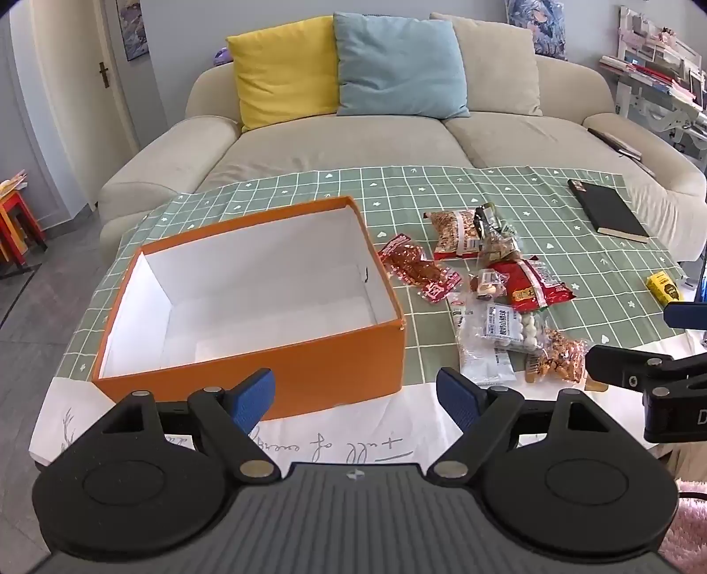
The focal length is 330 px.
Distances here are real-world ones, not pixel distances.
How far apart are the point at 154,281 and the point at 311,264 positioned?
0.23 meters

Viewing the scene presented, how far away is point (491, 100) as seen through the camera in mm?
970

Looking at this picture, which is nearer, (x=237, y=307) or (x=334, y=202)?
(x=334, y=202)

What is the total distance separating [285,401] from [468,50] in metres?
1.24

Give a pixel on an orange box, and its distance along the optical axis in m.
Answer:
(283, 375), 0.265 m

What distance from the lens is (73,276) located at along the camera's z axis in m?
1.26

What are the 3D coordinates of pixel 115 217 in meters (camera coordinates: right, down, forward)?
(-0.670, -0.217, 0.728)

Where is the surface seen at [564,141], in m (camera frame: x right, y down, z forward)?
(0.658, -0.482, 0.798)

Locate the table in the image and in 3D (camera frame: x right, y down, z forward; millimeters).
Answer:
[354,435], at (-1, 138, 303)

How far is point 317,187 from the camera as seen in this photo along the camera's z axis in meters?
0.66

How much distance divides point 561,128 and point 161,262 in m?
1.25

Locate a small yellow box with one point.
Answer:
(664, 287)

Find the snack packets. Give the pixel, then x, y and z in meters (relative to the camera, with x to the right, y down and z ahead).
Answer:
(491, 292), at (0.163, -0.003, 0.372)

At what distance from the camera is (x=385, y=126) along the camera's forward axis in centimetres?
88.4

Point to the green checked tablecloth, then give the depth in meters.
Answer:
[575, 265], 0.443 meters

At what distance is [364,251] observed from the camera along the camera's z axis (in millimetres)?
372

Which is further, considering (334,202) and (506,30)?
(506,30)

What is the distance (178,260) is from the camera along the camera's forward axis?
1.305 ft

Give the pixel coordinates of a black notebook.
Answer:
(608, 210)

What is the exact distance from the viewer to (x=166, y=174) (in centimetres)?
74.3

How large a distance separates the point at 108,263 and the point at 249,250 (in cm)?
64.3

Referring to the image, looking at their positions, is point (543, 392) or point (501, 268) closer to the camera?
point (543, 392)

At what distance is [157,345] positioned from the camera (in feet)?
1.23
